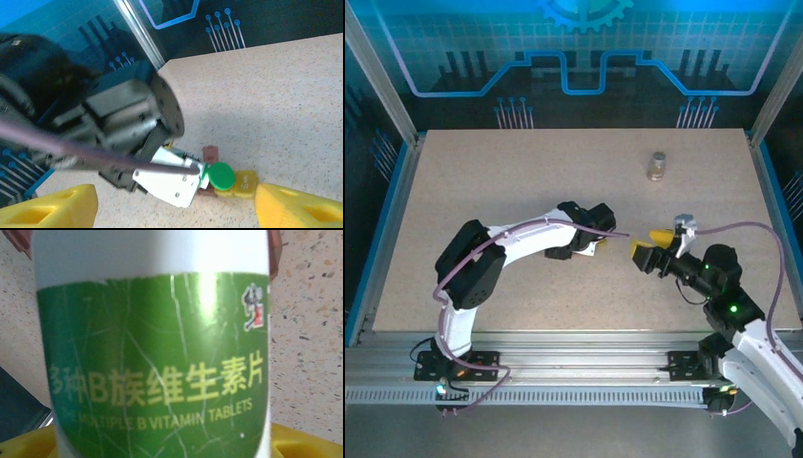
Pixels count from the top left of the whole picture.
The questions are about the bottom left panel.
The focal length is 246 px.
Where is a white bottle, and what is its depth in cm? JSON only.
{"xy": [153, 312], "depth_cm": 4.4}
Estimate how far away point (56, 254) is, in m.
0.05
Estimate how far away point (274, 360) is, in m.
0.14
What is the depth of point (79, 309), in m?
0.05
